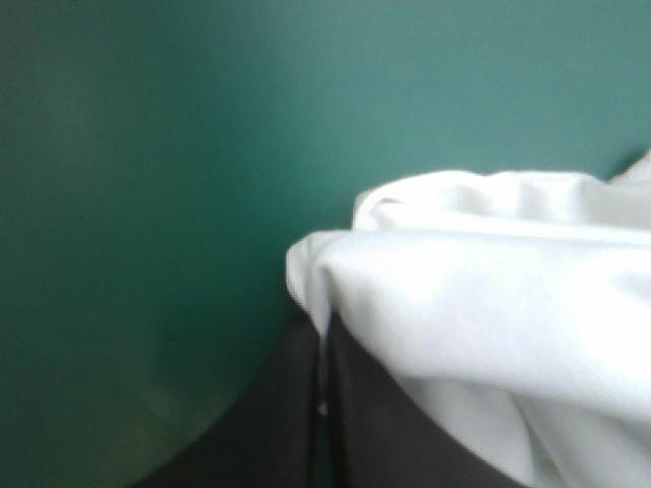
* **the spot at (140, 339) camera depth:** 13 centimetres
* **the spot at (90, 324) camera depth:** 13 centimetres
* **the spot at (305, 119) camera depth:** 13 centimetres
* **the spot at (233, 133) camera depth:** 13 centimetres
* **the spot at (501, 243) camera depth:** 12 centimetres
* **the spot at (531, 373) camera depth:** 11 centimetres
